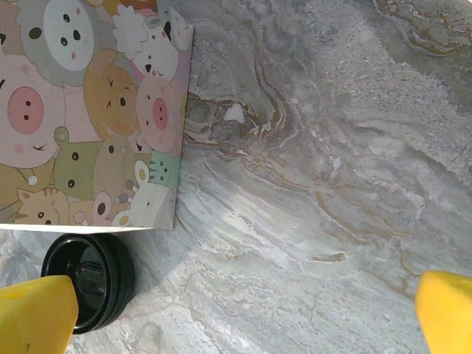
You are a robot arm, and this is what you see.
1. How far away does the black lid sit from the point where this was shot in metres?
Around 0.325 meters.
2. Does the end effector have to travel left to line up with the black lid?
Yes.
